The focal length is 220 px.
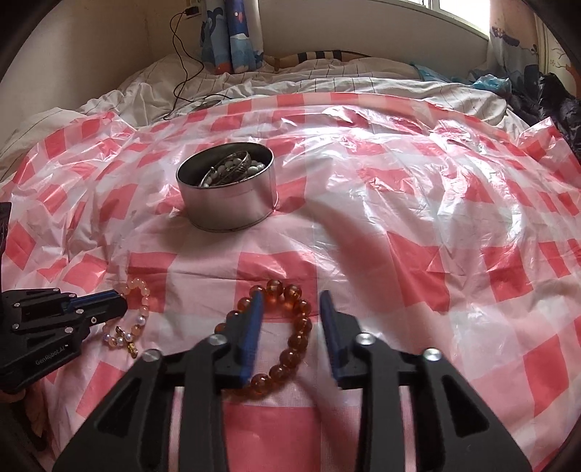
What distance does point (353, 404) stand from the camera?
89mm

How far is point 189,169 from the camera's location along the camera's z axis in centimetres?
21.0

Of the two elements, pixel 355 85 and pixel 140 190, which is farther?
pixel 355 85

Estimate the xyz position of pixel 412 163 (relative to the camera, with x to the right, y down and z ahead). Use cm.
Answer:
(14.7, -9.7, 23.0)

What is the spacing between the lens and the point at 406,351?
0.10 meters

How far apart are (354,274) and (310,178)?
12.1cm

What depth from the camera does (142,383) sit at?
0.05m

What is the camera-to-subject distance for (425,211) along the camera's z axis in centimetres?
17.1

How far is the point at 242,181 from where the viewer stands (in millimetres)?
170

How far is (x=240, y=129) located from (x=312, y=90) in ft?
1.09

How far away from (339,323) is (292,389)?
2.01 inches

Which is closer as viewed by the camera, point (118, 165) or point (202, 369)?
point (202, 369)

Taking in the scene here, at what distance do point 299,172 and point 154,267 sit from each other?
0.583ft

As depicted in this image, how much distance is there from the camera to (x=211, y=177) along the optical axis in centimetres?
22.6

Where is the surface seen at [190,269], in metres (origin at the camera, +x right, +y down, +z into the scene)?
(-0.077, 0.020, 0.157)

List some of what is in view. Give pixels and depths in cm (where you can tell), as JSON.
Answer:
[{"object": "round metal tin", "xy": [229, 207], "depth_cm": 18.1}, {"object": "rumpled white duvet", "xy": [327, 84], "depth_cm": 51.6}, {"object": "black cable", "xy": [182, 55]}, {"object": "amber bead bracelet", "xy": [301, 327]}]

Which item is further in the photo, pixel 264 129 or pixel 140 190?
pixel 264 129

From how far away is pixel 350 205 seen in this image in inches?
6.77
